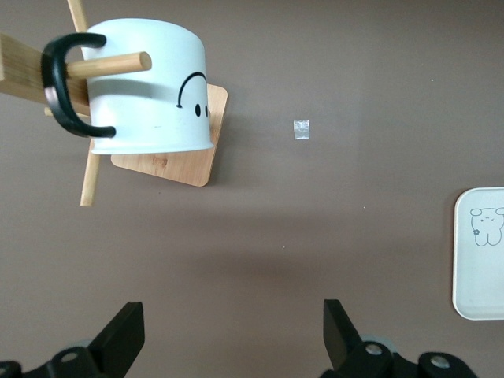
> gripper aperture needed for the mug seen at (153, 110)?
10.6 centimetres
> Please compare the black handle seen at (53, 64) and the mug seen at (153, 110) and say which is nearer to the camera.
the black handle
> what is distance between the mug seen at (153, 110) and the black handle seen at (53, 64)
5.9 centimetres
